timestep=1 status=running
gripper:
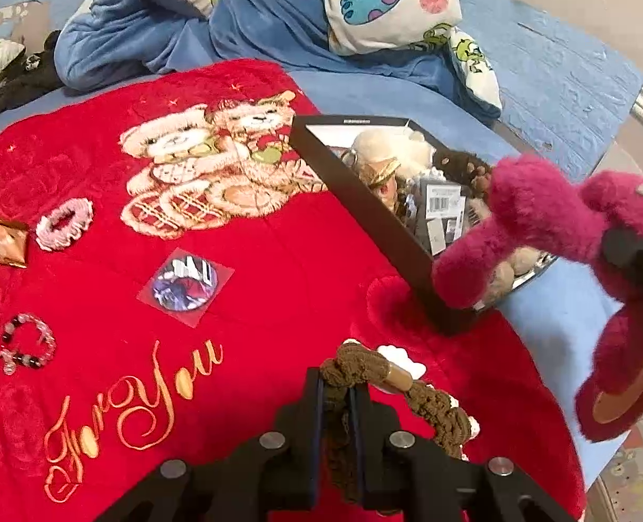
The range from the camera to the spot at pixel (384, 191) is 0.31 meters.
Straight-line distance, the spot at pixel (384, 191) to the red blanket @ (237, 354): 0.21 meters.
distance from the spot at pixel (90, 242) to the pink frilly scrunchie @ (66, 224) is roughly 0.05 meters
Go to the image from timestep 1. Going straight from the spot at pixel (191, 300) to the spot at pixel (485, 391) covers 0.25 meters.
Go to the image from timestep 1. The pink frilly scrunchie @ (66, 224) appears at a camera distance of 0.28 meters.
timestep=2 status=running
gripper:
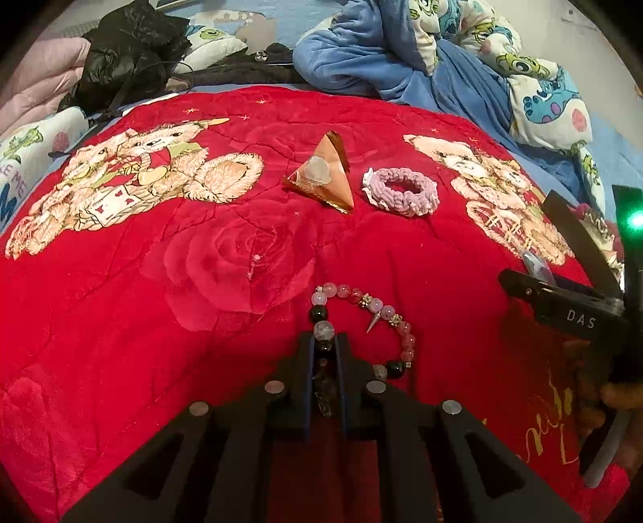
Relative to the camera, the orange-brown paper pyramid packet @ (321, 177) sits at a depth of 0.18 meters.
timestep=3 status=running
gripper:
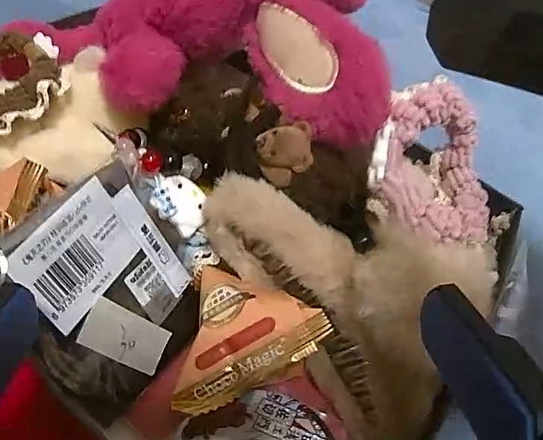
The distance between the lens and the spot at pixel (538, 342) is 0.26 meters.
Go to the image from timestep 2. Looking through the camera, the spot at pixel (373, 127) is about 0.35 meters away.
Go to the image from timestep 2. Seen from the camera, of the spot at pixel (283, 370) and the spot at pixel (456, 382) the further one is the spot at pixel (456, 382).
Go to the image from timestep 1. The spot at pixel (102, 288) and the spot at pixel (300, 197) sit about 0.23 meters from each other.
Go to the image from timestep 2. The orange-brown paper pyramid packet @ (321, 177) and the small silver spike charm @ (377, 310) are 0.11 meters apart.
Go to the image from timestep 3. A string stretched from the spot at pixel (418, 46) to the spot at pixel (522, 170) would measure 0.19 meters.
